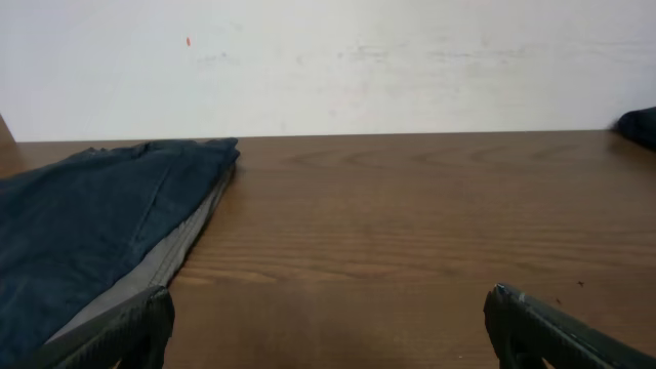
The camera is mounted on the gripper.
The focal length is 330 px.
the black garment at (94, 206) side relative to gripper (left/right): left
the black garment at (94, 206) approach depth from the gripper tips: 0.222 m
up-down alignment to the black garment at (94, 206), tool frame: down by 0.096 m
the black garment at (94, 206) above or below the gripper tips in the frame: above
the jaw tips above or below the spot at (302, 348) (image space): above
